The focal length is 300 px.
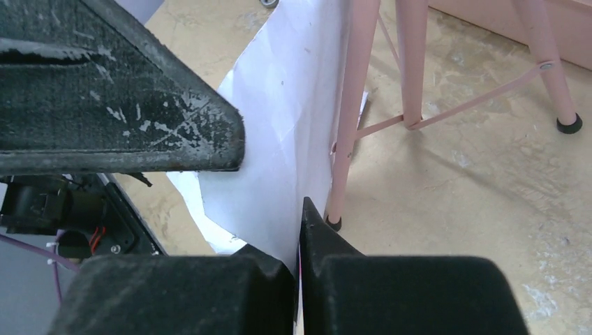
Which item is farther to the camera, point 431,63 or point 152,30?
point 152,30

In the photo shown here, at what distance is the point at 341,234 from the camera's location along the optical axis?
372 millimetres

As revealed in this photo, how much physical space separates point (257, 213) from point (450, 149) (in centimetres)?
33.0

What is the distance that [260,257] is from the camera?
77mm

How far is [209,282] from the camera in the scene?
33mm

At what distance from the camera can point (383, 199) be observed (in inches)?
14.37

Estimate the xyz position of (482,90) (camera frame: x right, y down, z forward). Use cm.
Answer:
(21.6, -9.8, 36.0)

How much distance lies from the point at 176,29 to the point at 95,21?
589 millimetres

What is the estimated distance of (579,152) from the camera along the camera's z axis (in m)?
0.312

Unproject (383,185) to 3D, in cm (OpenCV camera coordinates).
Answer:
(10.0, 1.5, 37.0)

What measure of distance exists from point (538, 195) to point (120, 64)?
0.384m

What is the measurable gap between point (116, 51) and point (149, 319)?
0.057m

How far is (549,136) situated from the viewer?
0.324 m

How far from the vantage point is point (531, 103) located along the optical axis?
13.32 inches

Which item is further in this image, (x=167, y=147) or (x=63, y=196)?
(x=63, y=196)

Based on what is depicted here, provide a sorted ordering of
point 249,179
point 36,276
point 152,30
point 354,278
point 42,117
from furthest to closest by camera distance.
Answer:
point 152,30
point 36,276
point 249,179
point 42,117
point 354,278

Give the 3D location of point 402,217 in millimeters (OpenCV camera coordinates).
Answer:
(118, 52, 353)

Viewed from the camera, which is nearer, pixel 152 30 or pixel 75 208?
pixel 75 208

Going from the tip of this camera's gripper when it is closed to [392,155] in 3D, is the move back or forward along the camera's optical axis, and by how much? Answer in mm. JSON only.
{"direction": "forward", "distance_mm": 225}

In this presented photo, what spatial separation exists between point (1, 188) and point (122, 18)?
441mm

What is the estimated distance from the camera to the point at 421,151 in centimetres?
36.5

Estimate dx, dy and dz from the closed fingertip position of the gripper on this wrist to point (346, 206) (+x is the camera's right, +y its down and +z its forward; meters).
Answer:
(0.057, 0.028, 0.228)

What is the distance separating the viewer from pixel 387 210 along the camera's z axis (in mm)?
361

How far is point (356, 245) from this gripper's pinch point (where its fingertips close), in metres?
0.234

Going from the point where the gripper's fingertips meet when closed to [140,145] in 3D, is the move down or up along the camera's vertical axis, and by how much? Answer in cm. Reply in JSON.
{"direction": "up", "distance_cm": 2.1}

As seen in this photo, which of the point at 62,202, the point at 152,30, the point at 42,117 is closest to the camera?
the point at 42,117

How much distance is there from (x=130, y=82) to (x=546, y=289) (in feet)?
1.254
